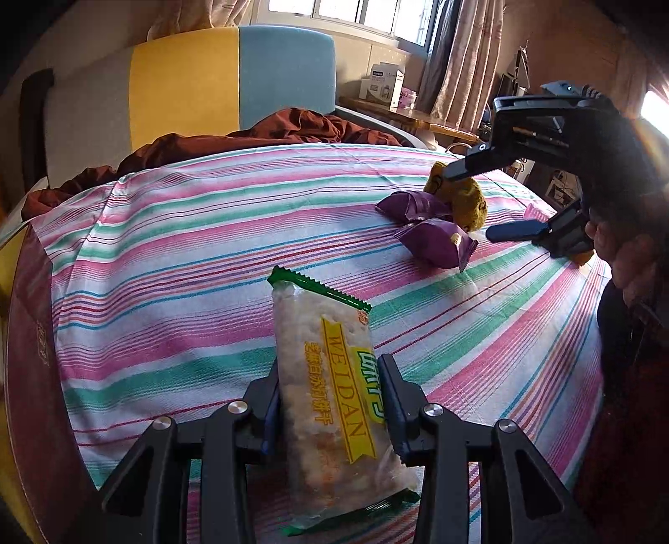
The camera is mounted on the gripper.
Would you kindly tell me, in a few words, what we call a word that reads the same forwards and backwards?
It's called a palindrome.
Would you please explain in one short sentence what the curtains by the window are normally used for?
They are normally used to block light and give privacy.
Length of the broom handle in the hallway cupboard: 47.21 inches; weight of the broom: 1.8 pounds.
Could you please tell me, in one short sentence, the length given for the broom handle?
The broom handle's length is given as 47.21 inches.
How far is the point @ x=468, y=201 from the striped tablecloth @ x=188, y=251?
0.250m
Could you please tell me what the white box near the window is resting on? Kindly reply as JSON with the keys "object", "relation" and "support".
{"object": "white box", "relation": "on", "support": "wooden table"}
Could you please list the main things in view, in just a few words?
Wrapped snack, purple packets, striped cloth, grippers, curtains, window
